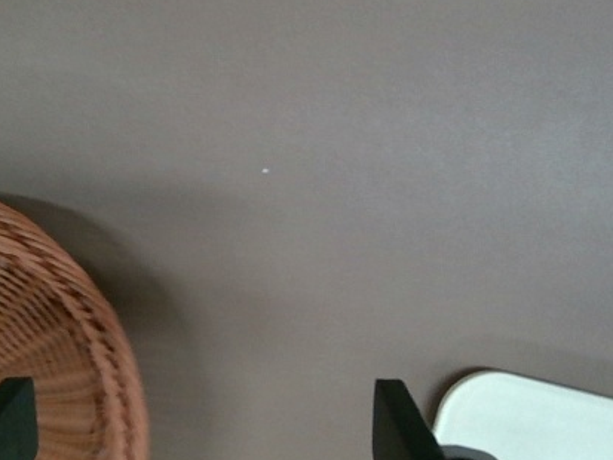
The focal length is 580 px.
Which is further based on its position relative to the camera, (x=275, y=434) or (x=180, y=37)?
(x=275, y=434)

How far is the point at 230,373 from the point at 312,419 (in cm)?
6.0

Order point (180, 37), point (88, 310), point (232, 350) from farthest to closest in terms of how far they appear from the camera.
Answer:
1. point (232, 350)
2. point (180, 37)
3. point (88, 310)

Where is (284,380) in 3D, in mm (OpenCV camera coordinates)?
(-15, 96, 371)

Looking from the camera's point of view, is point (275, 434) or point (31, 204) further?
point (275, 434)

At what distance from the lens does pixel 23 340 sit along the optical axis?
0.35m

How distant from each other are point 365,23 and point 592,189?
17.0cm

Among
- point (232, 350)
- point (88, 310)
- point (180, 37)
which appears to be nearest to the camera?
point (88, 310)

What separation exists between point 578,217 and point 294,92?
7.41 inches

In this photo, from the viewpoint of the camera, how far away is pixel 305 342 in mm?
369

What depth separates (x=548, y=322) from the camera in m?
0.37

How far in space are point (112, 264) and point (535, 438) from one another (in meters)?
0.29

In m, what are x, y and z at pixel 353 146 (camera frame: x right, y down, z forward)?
(0.028, -0.051, 0.354)

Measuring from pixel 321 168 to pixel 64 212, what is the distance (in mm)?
164

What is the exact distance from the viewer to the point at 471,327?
1.218ft

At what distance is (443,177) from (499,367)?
124 millimetres

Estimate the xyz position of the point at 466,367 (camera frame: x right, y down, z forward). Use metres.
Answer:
(0.099, 0.085, 0.375)

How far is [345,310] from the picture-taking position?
0.37 m

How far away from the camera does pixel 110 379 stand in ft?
1.00

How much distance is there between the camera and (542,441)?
38.0cm

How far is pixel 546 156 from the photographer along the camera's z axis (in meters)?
0.36

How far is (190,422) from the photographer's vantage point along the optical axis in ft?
1.22
